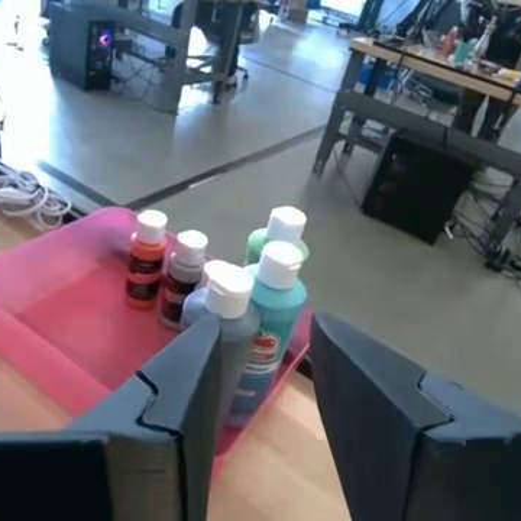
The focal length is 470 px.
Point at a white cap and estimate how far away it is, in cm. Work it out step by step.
Pixel: (281, 255)
Endpoints: (271, 287), (286, 242)
Span in pixels = √((286 - 271)² + (287 - 242)²) = 47 px
Physical span ≈ 3.2 cm
Depth = focal length × physical span / span in pixels = 470 × 3.2 / 47 = 32.0 cm
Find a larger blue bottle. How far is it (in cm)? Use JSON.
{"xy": [278, 297], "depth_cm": 31.7}
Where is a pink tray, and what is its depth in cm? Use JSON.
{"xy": [58, 324], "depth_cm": 43.7}
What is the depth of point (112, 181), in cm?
244.0
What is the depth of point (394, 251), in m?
2.483
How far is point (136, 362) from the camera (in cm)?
42.3
